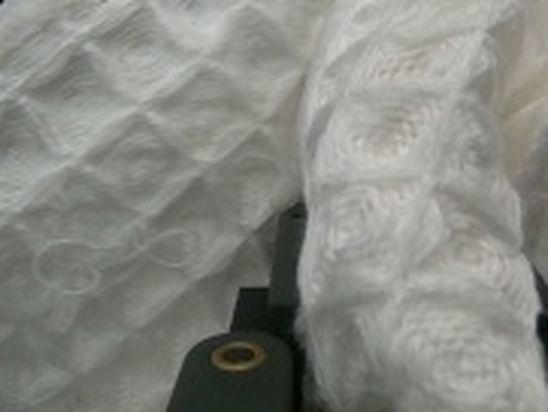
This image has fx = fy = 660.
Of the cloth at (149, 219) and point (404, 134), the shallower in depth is point (404, 134).
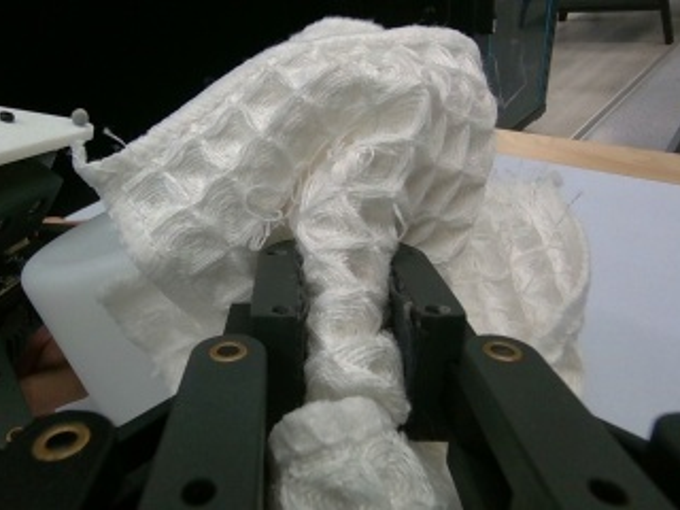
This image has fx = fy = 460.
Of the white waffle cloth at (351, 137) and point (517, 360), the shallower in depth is point (517, 360).
